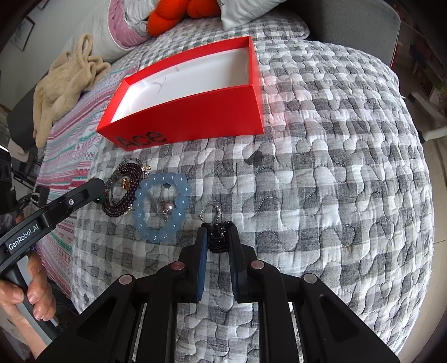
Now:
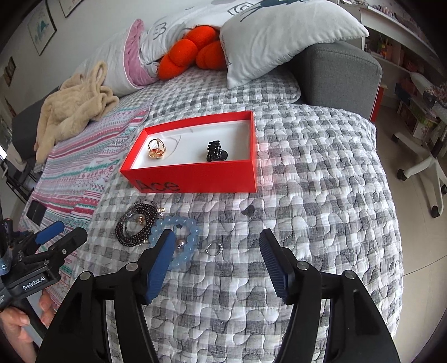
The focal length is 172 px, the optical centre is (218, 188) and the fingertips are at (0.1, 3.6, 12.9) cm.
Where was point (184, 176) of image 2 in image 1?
[168, 118]
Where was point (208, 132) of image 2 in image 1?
[197, 67]
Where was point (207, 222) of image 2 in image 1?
[200, 177]
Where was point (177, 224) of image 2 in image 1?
[164, 183]
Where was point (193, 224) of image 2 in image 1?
[183, 181]
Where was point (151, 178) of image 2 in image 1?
[132, 130]
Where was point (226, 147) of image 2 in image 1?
[220, 79]
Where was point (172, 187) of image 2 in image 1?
[157, 137]
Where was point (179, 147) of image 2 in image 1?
[163, 89]
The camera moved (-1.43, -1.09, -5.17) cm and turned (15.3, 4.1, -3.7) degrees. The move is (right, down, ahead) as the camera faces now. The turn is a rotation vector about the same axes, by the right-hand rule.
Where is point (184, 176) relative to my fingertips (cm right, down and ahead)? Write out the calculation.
In image 1: (168, 118)
Lens distortion: too large to triangulate
Depth ≈ 20.1 cm
Right of the camera ≈ -4.1 cm
Down from the camera ≈ -1.5 cm
Offset = (right, down, depth) - fingertips = (-4.1, -1.5, 20.1) - (0.1, 3.6, 12.9) = (-4.2, -5.1, 7.2) cm
Between the fingers? no
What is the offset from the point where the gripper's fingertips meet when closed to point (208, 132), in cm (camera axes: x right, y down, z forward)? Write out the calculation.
In image 1: (197, 67)
Lens distortion: too large to triangulate
Depth ≈ 23.8 cm
Right of the camera ≈ -1.5 cm
Down from the camera ≈ -8.1 cm
Offset = (right, down, depth) - fingertips = (-1.5, -8.1, 23.8) - (0.1, 3.6, 12.9) = (-1.6, -11.7, 10.9) cm
Between the fingers? no
